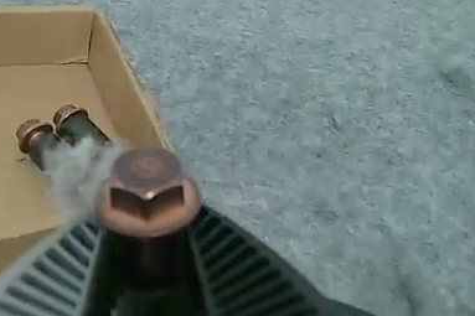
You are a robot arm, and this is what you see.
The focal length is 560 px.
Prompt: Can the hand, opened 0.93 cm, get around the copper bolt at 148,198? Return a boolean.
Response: false

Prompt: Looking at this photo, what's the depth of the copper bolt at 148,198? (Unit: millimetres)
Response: 116 mm

